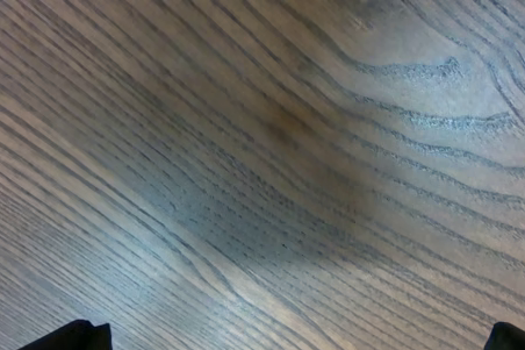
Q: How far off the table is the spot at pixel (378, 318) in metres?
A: 0.000
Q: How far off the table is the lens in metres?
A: 0.149
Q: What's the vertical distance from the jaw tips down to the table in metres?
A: 0.074
